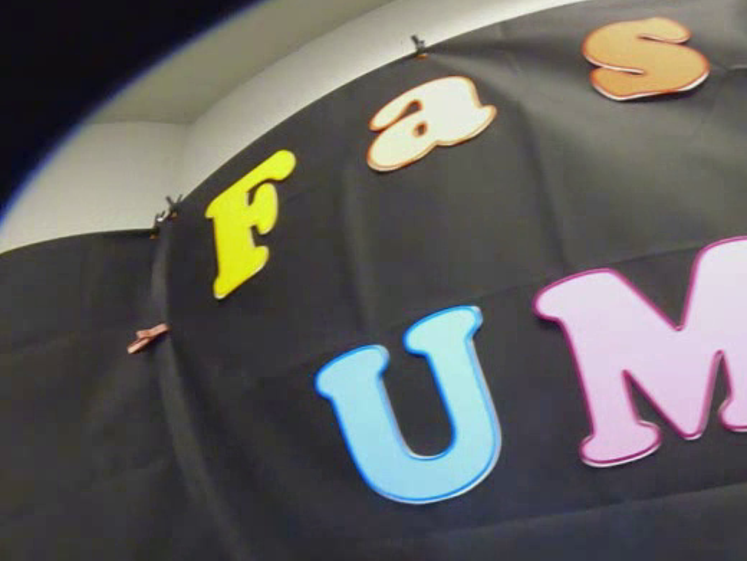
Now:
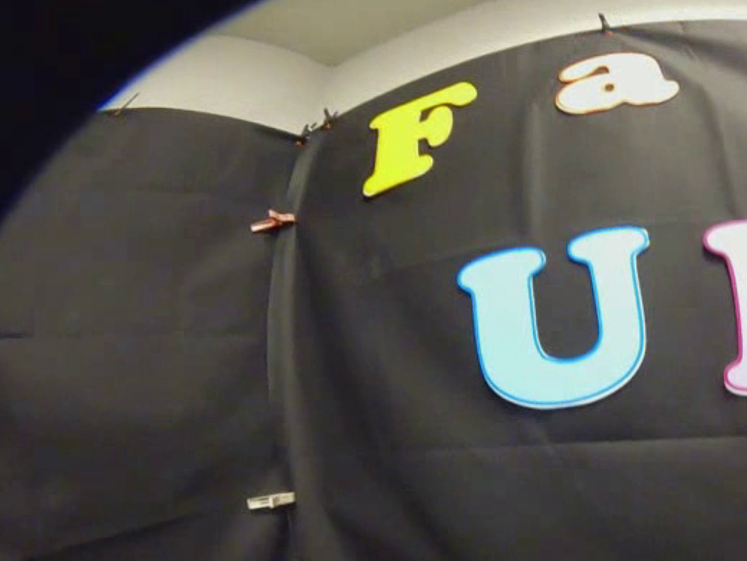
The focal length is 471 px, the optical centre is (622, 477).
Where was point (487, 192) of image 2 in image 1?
[322, 281]
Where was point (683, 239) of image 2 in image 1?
[515, 308]
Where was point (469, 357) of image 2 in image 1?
[347, 461]
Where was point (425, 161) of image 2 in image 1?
[261, 253]
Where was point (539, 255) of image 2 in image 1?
[381, 352]
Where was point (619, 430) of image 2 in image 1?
[500, 512]
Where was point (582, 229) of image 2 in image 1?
[414, 316]
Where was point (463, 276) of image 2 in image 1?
[320, 382]
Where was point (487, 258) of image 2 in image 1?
[336, 361]
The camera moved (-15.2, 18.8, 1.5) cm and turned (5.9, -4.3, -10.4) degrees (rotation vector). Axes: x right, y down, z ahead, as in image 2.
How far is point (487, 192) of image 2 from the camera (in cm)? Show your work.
In image 1: (322, 281)
Lens distortion: too large to triangulate
Depth by eye ~ 67.1 cm
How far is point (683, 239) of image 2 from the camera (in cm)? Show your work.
In image 1: (515, 308)
Lens distortion: too large to triangulate
Depth by eye ~ 63.0 cm
